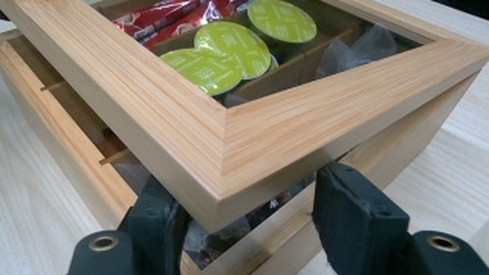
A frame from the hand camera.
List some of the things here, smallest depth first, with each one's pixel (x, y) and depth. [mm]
- green coffee pod: [213, 74], 182 mm
- green coffee pod: [234, 40], 226 mm

